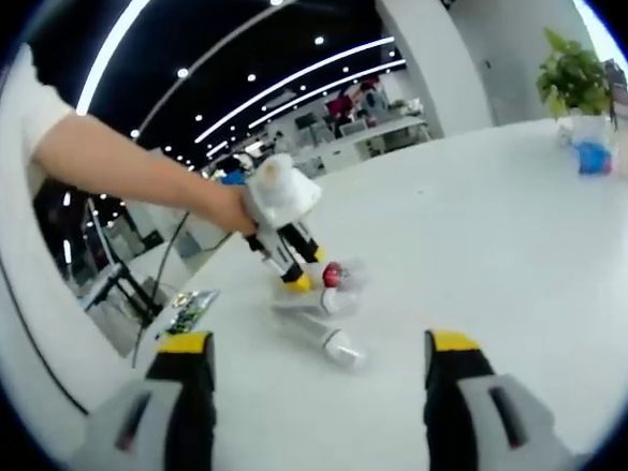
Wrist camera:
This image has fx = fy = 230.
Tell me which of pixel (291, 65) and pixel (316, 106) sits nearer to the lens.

Pixel (291, 65)

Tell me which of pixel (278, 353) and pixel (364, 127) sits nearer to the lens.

Pixel (278, 353)

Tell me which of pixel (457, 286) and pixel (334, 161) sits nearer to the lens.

Pixel (457, 286)

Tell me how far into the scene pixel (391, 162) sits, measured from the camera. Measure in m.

0.81 m

